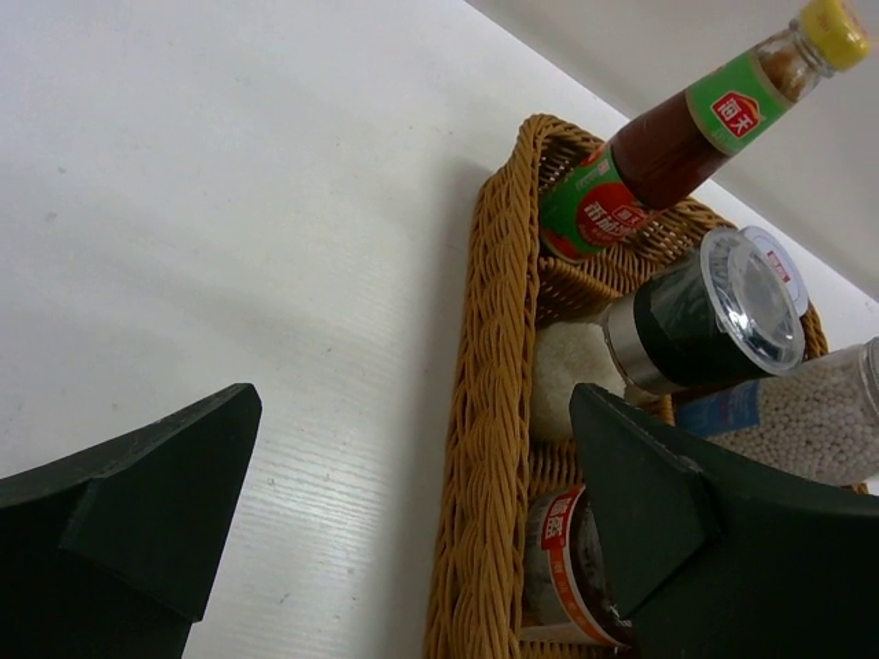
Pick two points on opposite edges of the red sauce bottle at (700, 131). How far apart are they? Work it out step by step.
Real size ≈ 4.2 cm
Edges: (673, 96), (725, 162)
Size in the image = sqrt((725 - 673)^2 + (162 - 96)^2) = 84 px
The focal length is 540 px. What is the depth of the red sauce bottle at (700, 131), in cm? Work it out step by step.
Distance from the camera = focal length * real size / size in the image = 540 * 4.2 / 84 = 27.0 cm
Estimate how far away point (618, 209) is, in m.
0.300
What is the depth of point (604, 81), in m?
0.540
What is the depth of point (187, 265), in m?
0.243
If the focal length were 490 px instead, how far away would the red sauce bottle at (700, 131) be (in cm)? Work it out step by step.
Distance from the camera = focal length * real size / size in the image = 490 * 4.2 / 84 = 24.5 cm
